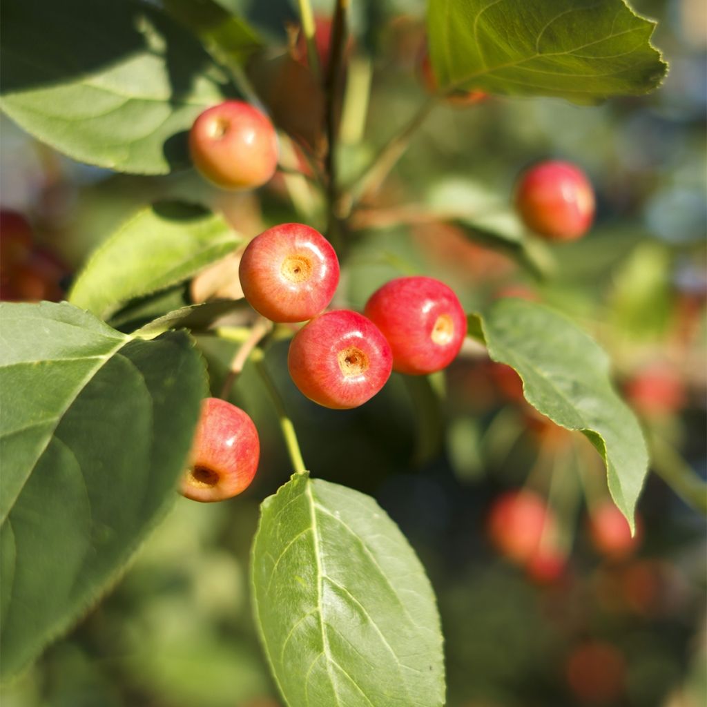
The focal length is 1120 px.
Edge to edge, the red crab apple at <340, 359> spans 0.6 in.
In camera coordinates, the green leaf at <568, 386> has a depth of 7.1 in.
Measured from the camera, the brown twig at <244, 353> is 7.1 in away.
